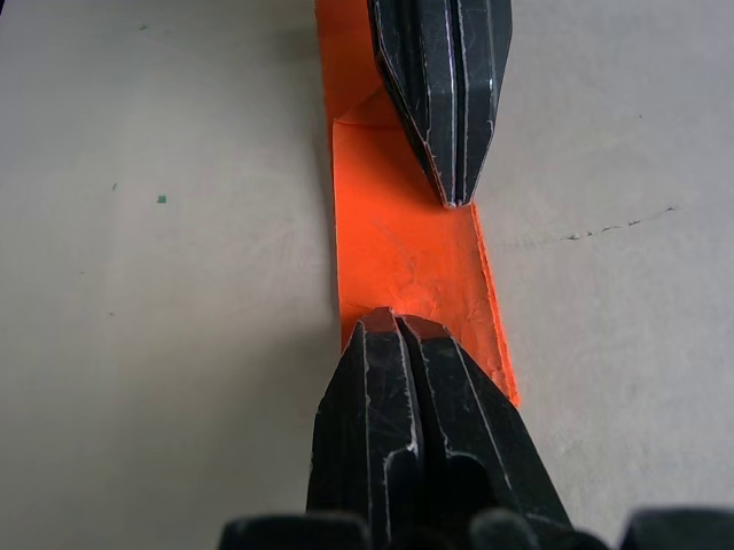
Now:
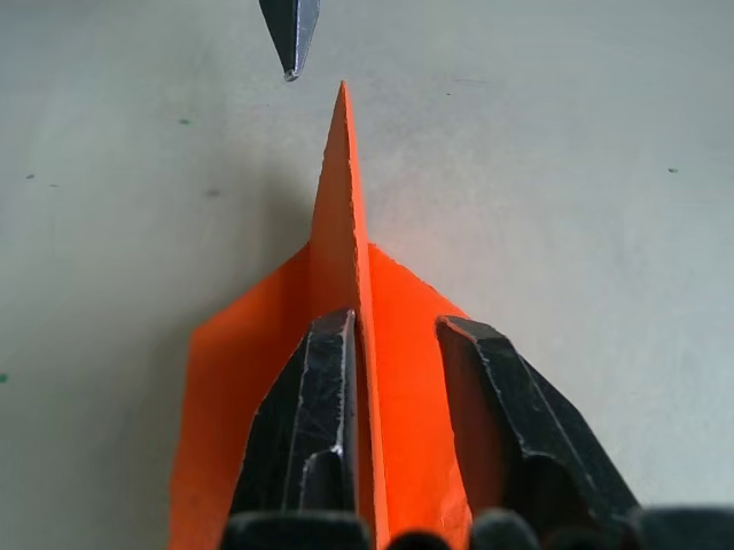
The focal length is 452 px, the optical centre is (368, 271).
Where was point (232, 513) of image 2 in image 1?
on the gripper
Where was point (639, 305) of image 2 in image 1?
out of view
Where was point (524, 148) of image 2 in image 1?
out of view
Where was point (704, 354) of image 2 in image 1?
out of view
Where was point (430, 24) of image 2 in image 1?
out of view
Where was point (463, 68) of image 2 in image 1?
out of view
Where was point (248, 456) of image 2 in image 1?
on the gripper
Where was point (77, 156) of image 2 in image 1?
out of view
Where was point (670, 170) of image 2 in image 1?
out of view
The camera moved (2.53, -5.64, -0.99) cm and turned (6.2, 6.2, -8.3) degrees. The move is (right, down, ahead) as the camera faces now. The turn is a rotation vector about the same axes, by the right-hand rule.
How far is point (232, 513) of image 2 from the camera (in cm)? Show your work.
In image 1: it moves with the camera, so can't triangulate
Depth by eye ≈ 5.4 cm
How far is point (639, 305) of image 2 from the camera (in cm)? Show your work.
In image 1: out of view, so can't triangulate
Depth by eye ≈ 15.4 cm
